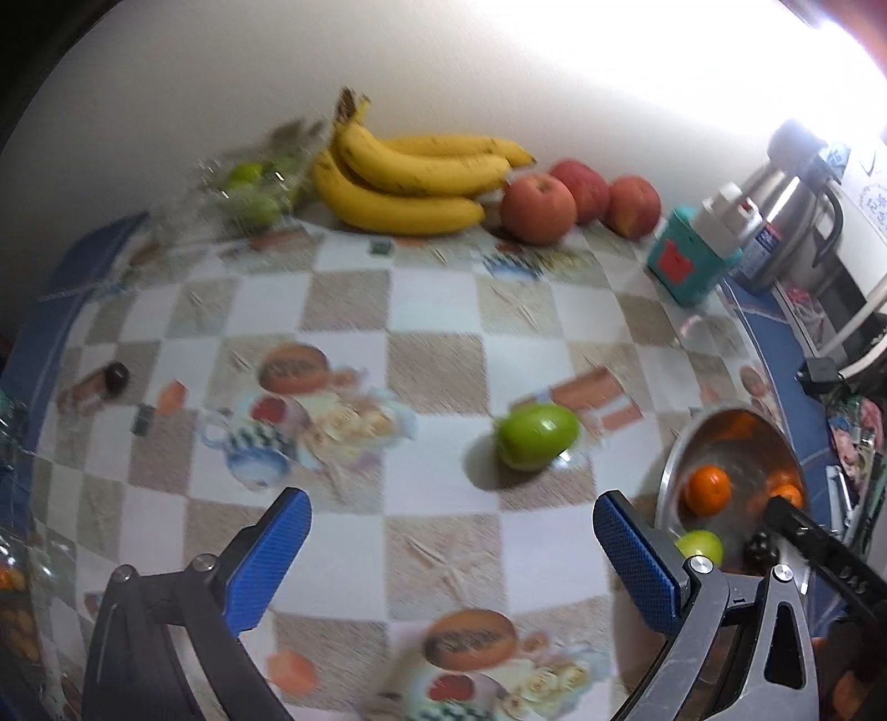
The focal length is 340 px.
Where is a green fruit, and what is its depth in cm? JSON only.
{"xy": [534, 434], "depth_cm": 17.9}
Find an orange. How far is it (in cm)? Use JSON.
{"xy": [707, 491], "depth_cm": 17.8}
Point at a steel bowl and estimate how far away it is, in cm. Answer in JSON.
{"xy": [734, 439], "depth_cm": 21.6}
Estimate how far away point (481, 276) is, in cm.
27.0
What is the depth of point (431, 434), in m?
0.206
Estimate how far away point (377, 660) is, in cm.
14.0
